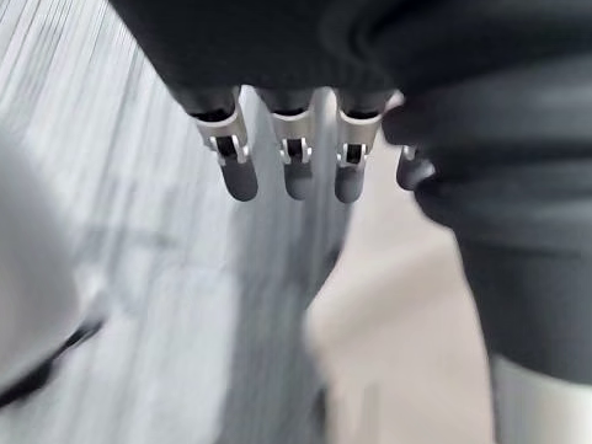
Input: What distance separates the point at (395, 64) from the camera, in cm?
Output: 6.2 cm
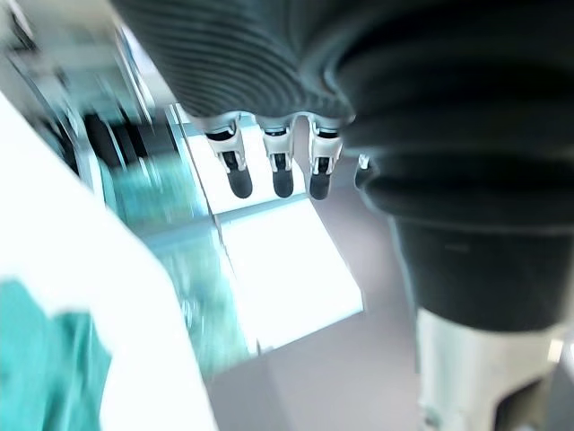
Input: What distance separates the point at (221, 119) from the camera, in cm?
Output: 10.0 cm
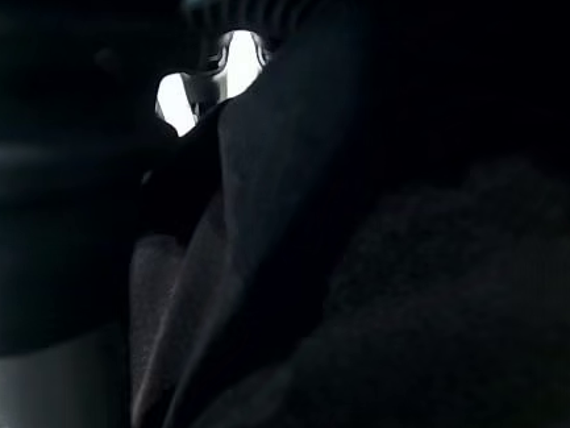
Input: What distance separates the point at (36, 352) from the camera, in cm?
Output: 5.9 cm
